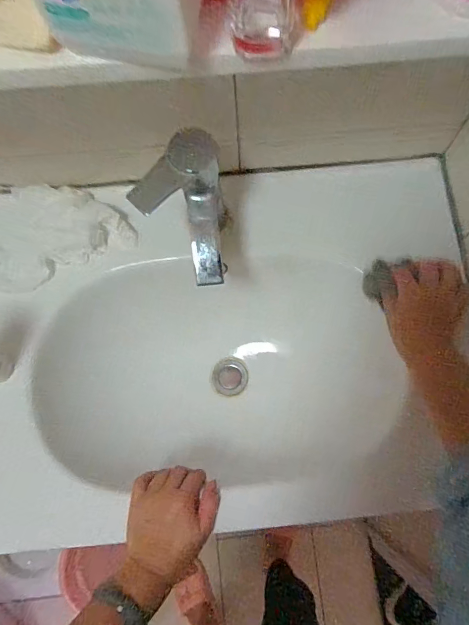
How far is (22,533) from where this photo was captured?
48.9 cm

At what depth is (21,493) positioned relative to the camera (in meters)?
0.501

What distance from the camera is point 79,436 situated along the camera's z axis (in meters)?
0.541

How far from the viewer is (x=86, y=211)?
52.9 cm

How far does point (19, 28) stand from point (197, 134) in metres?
0.168

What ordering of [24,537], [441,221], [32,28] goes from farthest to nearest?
[441,221], [24,537], [32,28]

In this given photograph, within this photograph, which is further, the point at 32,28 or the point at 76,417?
the point at 76,417

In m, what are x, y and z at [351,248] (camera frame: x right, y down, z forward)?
(0.200, -0.109, 0.652)

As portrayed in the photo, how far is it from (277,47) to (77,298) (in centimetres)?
40.3

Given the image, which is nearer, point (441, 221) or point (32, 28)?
point (32, 28)

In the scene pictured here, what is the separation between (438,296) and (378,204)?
239 mm

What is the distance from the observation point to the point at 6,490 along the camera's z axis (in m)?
0.495

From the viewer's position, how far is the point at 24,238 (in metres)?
0.534

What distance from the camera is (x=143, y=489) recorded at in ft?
1.478

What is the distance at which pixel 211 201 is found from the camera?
446 mm

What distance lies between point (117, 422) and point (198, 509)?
0.190 m

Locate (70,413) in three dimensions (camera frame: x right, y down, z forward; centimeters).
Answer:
(-22.2, 13.9, 53.7)

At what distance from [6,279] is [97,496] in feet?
1.041

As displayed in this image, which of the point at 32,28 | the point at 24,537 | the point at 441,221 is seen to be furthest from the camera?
the point at 441,221

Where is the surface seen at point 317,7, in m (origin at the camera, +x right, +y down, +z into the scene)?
(0.055, -0.201, 0.261)

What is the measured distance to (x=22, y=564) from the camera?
4.008 ft

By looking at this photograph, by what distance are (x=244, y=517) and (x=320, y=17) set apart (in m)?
0.502
